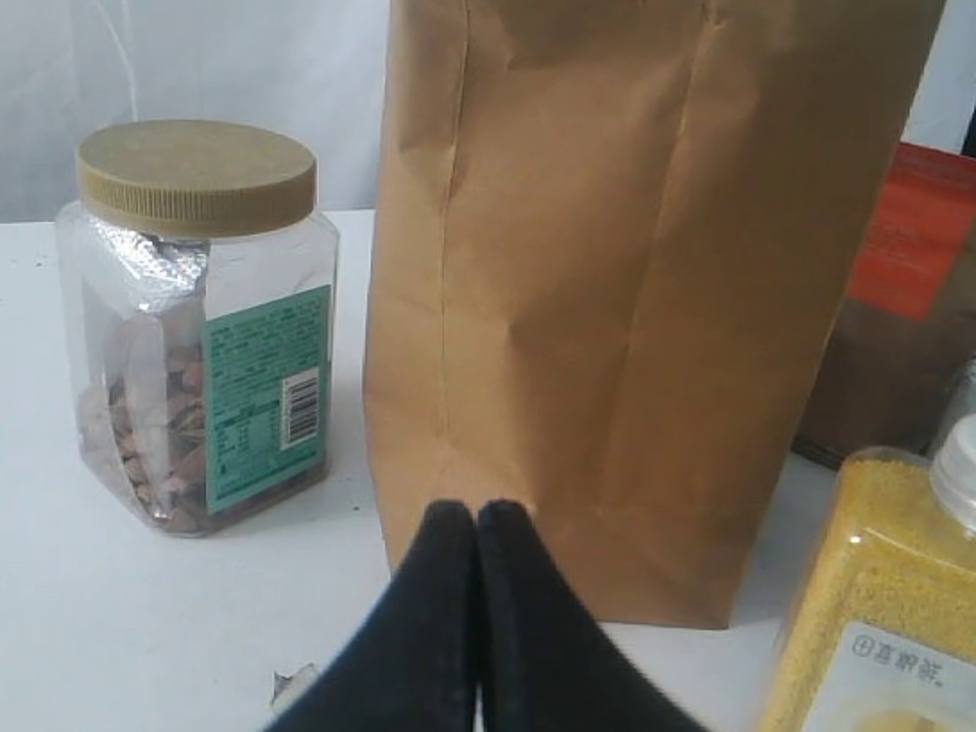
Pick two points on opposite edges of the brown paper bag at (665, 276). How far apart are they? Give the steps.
True span: about 16.4 cm
Opposite edges: (375, 256), (842, 289)
Apparent span = sqrt((842 - 375)^2 + (289 - 256)^2) = 468 px
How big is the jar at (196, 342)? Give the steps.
True span: about 18.1 cm
Opposite edges: (196, 122), (196, 534)
Apparent span = 534 - 122 = 412 px
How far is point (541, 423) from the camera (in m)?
0.316
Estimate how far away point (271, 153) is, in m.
0.375
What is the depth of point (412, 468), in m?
0.364
